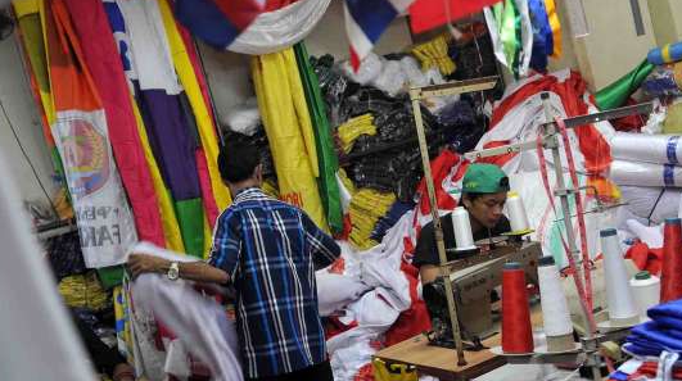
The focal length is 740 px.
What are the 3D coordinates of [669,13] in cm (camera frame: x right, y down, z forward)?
(206, -111, 456)

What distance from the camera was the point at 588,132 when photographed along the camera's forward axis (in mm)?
4176

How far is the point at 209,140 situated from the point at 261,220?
176 cm

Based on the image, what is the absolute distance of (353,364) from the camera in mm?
3881

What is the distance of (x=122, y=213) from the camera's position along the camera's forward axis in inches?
159

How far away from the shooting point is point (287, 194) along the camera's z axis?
4.50 metres

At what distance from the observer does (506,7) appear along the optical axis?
7.06 ft

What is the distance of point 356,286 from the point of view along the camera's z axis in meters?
4.17

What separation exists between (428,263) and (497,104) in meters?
2.31

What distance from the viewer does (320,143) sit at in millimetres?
4592

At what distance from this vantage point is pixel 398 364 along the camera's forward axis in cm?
290

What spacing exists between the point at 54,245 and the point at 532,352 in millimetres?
2776

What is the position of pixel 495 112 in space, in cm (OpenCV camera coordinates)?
(105, -53, 502)

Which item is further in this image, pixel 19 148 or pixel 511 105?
pixel 511 105

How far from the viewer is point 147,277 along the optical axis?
2.45 m

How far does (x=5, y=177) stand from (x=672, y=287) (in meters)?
1.77

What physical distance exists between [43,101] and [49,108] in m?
0.05

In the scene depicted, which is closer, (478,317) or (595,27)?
(478,317)

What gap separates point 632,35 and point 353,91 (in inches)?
71.9

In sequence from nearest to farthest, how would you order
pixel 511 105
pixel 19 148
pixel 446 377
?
pixel 446 377 → pixel 19 148 → pixel 511 105

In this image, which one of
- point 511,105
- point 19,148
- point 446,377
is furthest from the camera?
point 511,105

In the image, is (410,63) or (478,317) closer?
(478,317)

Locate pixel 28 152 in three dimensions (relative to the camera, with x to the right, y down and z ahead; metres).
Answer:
(-1.73, -0.21, 4.17)
